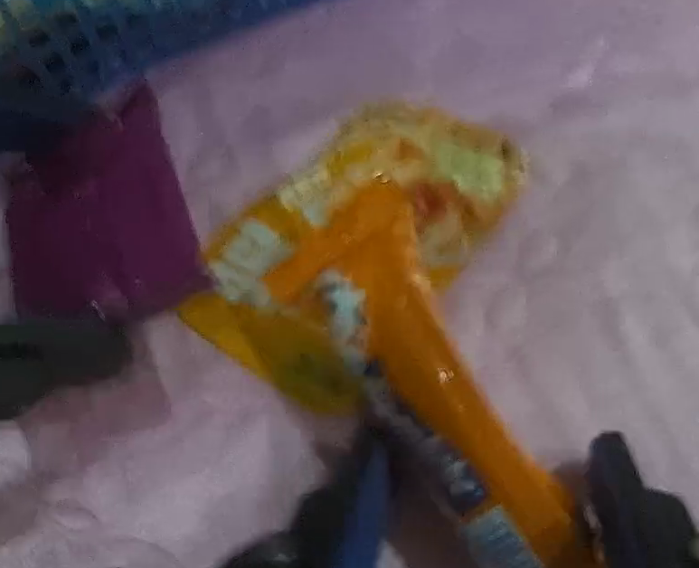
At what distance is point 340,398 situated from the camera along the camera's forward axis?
0.127 metres

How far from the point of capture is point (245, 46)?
0.644 feet

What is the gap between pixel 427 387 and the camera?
0.361 ft

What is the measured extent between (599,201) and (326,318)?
0.290ft

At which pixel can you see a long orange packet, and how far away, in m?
[435, 358], 0.111 m

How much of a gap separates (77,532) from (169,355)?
0.182 feet

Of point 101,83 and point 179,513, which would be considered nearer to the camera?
point 179,513

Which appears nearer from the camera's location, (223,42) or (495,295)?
(495,295)

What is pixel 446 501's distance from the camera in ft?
0.346

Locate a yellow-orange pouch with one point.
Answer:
(399,177)

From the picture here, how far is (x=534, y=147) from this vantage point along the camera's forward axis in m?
0.161

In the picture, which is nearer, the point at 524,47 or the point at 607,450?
the point at 607,450

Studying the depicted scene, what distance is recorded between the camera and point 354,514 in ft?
0.300

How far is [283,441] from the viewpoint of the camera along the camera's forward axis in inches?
5.10

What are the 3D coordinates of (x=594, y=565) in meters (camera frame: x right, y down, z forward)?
(0.047, 0.058, 0.095)

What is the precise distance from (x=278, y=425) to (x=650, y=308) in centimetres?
10.2

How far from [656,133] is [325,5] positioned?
0.136 metres

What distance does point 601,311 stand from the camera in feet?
0.440

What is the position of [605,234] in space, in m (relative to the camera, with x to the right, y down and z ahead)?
(0.072, -0.015, 0.144)
